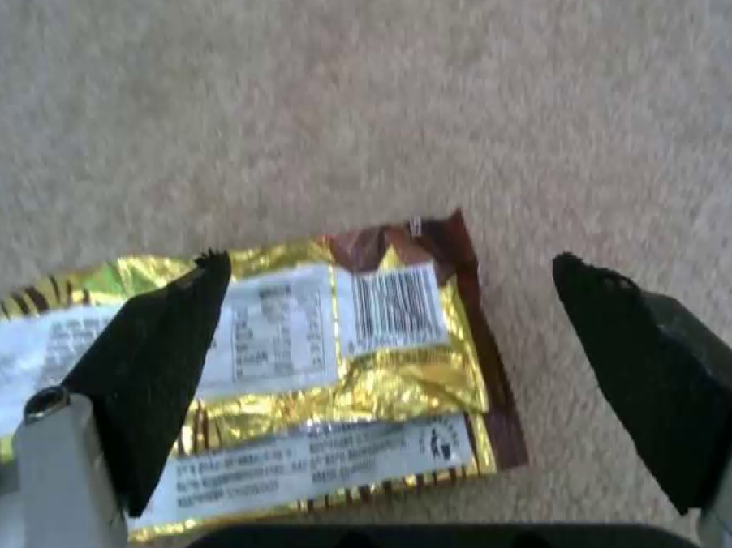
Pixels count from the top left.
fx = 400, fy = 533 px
Along the camera's viewing axis, point (428, 42) is 0.18 m out.
The distance of point (367, 450) from point (99, 400) is about 0.08 m.
The depth of the snack wrapper @ (312, 364) is 0.14 m.
The estimated depth of point (367, 450) from the camera is 0.13 m.
Point (2, 170) sits 0.16 m from the camera.
The distance from the camera to point (639, 162) minus the distance to point (345, 321) comes out to 0.03 m.
